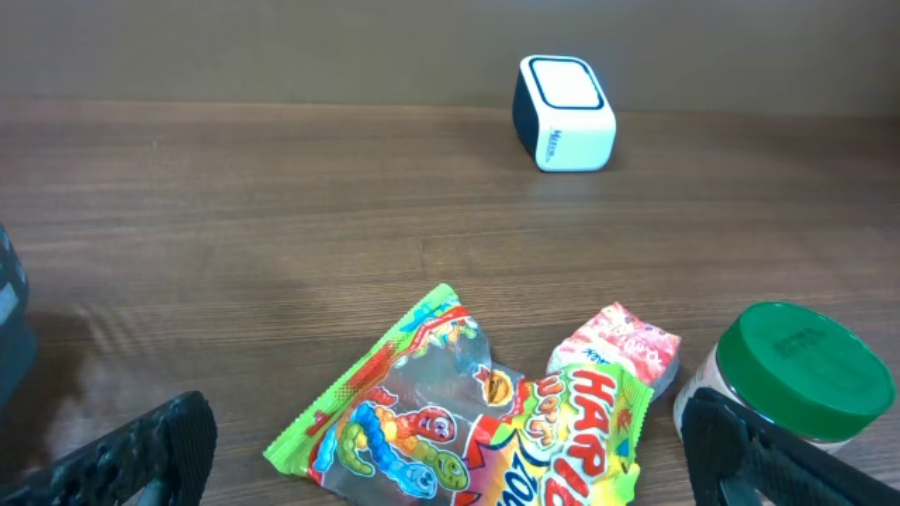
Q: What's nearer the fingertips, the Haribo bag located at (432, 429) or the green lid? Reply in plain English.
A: If you compare the Haribo bag located at (432, 429) and the green lid, the one nearest the gripper jaws is the Haribo bag.
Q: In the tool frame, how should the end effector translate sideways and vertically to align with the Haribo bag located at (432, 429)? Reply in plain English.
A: In gripper coordinates, pointing the fingers straight at the Haribo bag located at (432, 429) calls for a shift of 0.8 cm to the left and 8.7 cm down.
